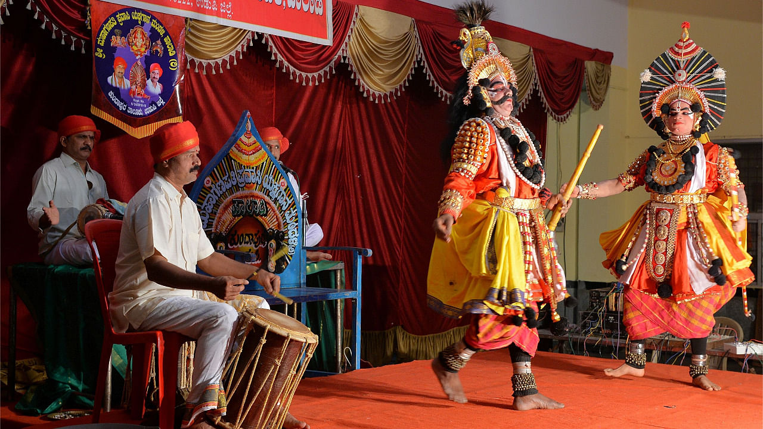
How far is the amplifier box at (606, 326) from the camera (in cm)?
614.1
